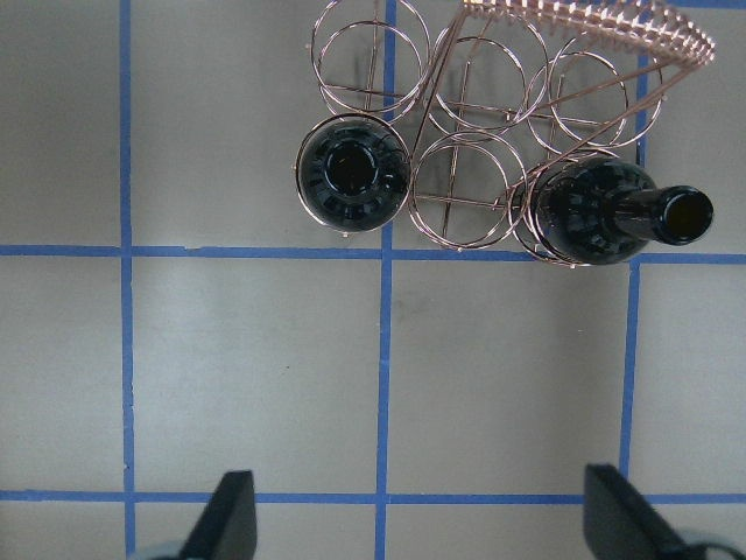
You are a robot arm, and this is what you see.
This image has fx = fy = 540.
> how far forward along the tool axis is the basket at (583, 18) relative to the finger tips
Still 37 mm.
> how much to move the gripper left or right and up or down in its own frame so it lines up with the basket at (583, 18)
You'd move 59 mm right and 146 mm up.
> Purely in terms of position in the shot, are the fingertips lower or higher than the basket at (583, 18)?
In the shot, the fingertips appear lower than the basket at (583, 18).
